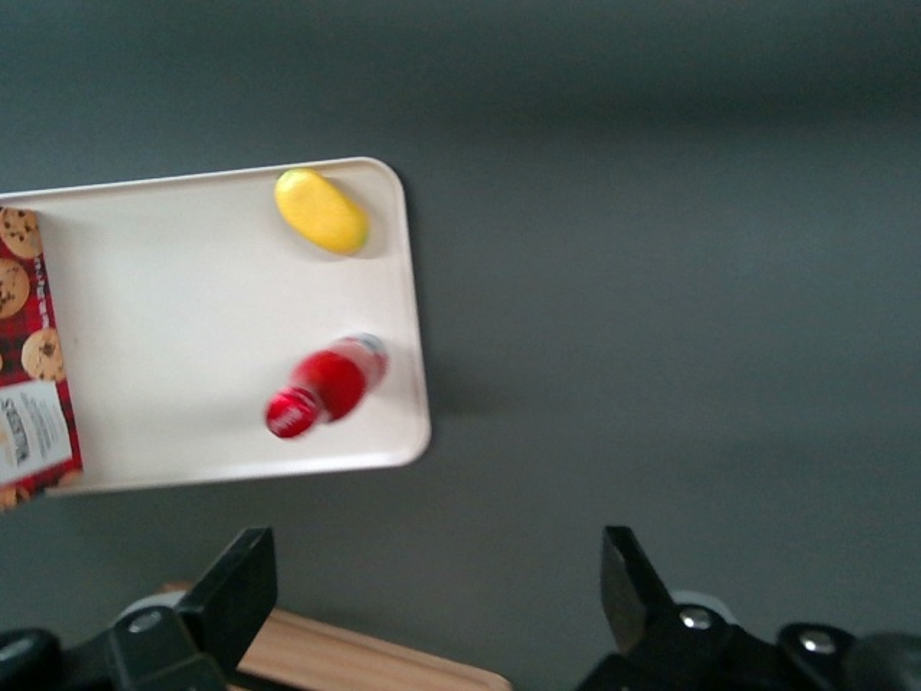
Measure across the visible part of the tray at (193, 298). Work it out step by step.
Physical size ≈ 31.5 cm
Opposite edges: (62, 345), (415, 307)
Size in pixels = sqrt((415 - 62)^2 + (345 - 307)^2) = 355 px
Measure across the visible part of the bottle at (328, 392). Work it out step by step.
Physical size ≈ 4.8 cm
Opposite edges: (310, 356), (341, 416)
Size in pixels = sqrt((341 - 310)^2 + (416 - 356)^2) = 68 px
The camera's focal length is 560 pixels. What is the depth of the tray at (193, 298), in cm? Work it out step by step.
Distance = focal length * physical size / size in pixels = 560 * 31.5 / 355 = 49.7 cm
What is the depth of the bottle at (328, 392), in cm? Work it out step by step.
Distance = focal length * physical size / size in pixels = 560 * 4.8 / 68 = 39.5 cm
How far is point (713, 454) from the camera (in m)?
0.497
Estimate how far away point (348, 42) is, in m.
0.453
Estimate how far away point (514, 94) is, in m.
0.458
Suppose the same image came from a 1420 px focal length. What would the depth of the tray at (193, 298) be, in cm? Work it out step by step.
Distance = focal length * physical size / size in pixels = 1420 * 31.5 / 355 = 126.0 cm
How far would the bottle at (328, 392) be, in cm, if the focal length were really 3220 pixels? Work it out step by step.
Distance = focal length * physical size / size in pixels = 3220 * 4.8 / 68 = 227.3 cm
